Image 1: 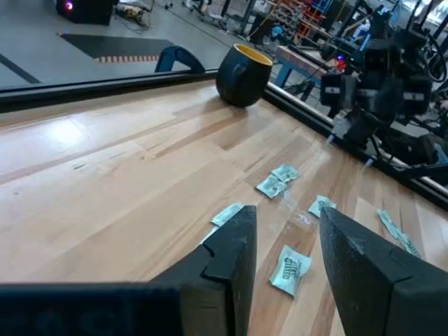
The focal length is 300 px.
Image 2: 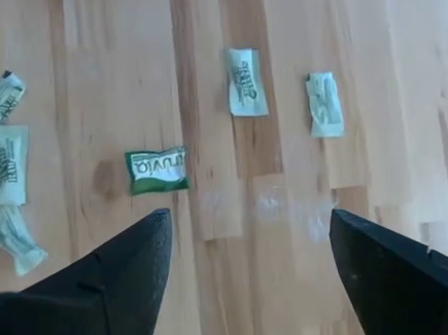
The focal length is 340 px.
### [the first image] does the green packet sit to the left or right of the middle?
right

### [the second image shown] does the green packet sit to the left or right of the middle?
left

